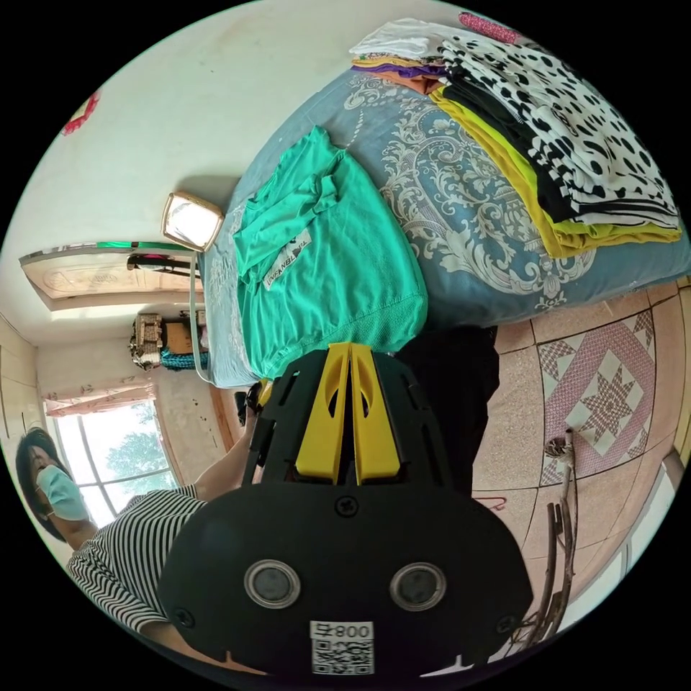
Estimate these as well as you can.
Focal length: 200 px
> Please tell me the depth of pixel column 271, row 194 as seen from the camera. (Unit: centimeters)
57.1
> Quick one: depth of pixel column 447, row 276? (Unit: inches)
10.5
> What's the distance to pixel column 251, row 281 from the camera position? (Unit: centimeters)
62.7
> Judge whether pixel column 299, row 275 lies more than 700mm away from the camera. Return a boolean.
false
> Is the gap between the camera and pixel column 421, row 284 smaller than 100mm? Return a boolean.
false
